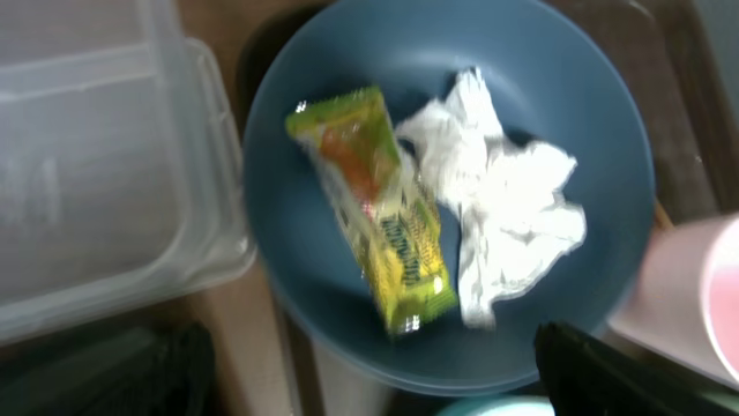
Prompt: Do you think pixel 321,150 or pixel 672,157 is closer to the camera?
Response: Pixel 321,150.

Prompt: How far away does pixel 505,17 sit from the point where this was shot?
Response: 19.3 cm.

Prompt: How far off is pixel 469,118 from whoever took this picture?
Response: 20.8 cm.

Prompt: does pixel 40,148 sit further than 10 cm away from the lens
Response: Yes.

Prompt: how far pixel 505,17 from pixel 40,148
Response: 25.7 cm.

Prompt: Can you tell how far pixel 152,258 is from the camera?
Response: 20.2 cm.

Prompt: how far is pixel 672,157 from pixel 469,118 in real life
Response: 15.0 cm.

